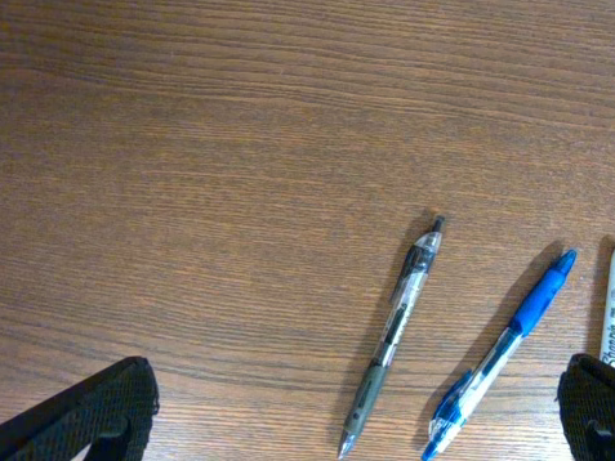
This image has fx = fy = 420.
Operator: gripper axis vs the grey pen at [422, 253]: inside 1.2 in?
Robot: nope
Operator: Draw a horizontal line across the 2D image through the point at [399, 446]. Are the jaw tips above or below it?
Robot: In the 2D image, the jaw tips are above the point at [399, 446].
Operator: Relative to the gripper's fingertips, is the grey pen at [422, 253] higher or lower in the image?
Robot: The grey pen at [422, 253] is higher in the image.
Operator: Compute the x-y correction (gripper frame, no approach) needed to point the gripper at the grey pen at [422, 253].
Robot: Aligning the claw with the grey pen at [422, 253] in the end effector's frame takes 3.3 cm to the right and 4.2 cm down.
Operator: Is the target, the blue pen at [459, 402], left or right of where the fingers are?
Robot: Compared with the jaws, the blue pen at [459, 402] is off to the right.
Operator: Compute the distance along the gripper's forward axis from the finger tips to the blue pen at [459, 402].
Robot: The approach-axis offset between the TCP and the blue pen at [459, 402] is 9.5 cm.
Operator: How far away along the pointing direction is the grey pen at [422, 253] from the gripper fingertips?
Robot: The gripper's remaining advance to be level with the grey pen at [422, 253] is 13.3 cm.
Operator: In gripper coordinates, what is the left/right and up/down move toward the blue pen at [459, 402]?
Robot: Aligning the claw with the blue pen at [459, 402] in the tool frame takes 5.3 cm to the right and 11.5 cm down.
